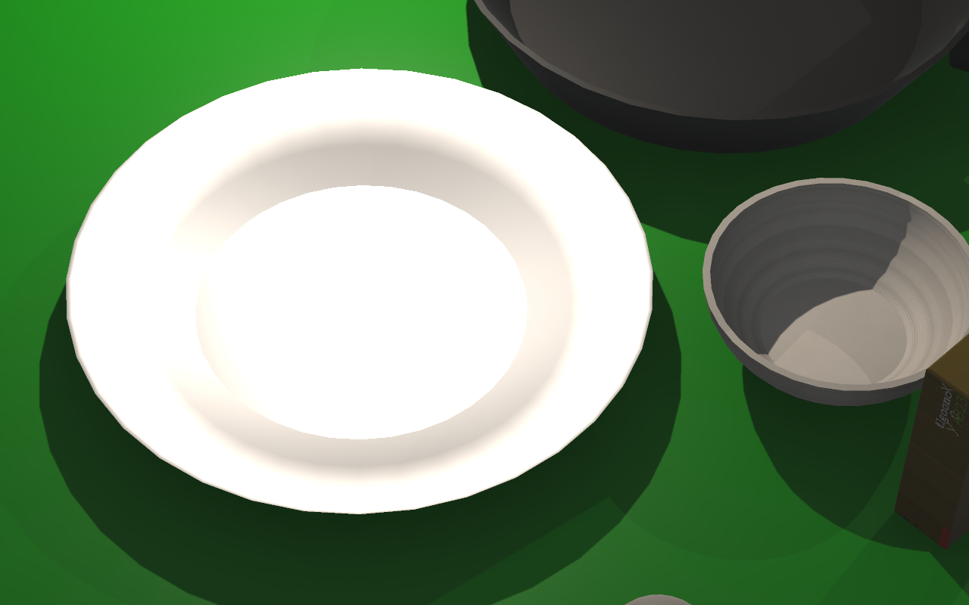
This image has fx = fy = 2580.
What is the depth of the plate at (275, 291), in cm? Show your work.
Actual span ≈ 23.1 cm
Edges: (66, 291), (652, 291)
Span in pixels = 652 − 66 = 586 px
Depth = focal length × actual span ÷ span in pixels = 2580 × 23.1 ÷ 586 = 101.7 cm
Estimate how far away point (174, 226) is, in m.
1.059
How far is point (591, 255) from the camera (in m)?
1.046
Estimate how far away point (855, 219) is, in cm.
105.1
